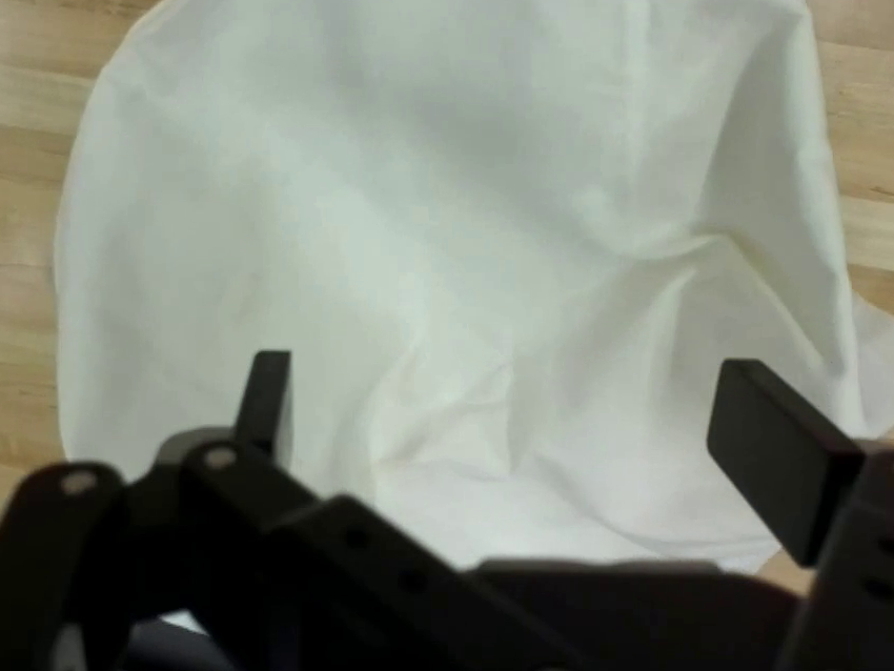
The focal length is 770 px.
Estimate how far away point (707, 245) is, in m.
0.228
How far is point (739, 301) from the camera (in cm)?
21.8
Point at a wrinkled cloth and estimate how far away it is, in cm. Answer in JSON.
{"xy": [448, 183], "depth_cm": 26.7}
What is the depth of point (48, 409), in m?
0.410
